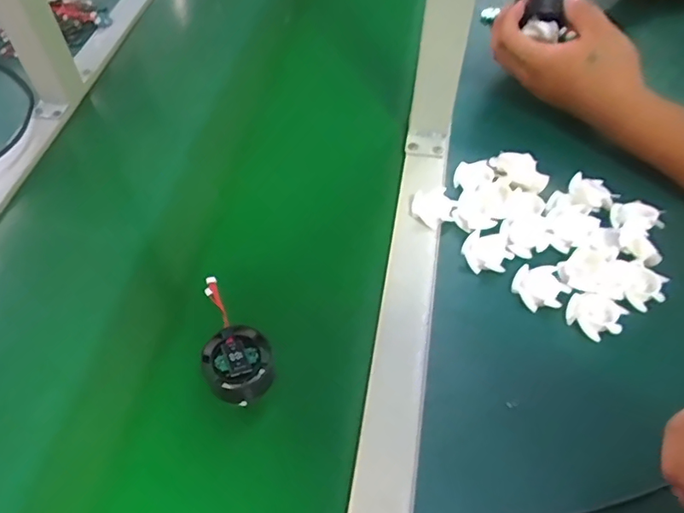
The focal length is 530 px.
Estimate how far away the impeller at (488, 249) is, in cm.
45.9
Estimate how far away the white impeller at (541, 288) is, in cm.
43.4
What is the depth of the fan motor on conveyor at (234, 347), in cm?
41.5
